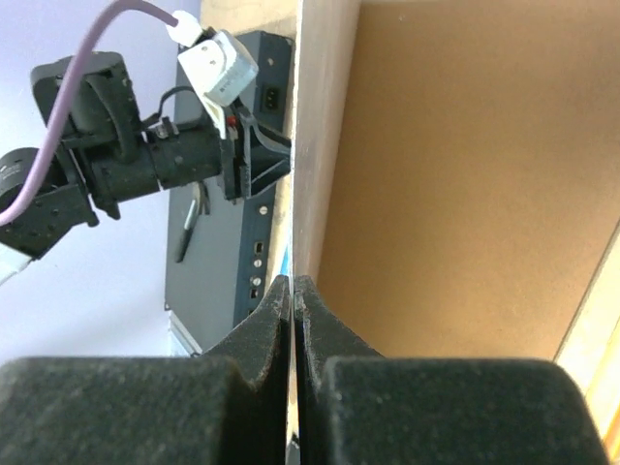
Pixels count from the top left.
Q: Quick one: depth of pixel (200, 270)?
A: 62.7 cm
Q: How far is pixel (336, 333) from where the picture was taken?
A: 9.0 cm
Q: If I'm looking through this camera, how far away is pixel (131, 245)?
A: 78.7 cm
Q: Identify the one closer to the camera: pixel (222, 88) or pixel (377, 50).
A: pixel (222, 88)
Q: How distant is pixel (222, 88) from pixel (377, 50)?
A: 14.4 cm
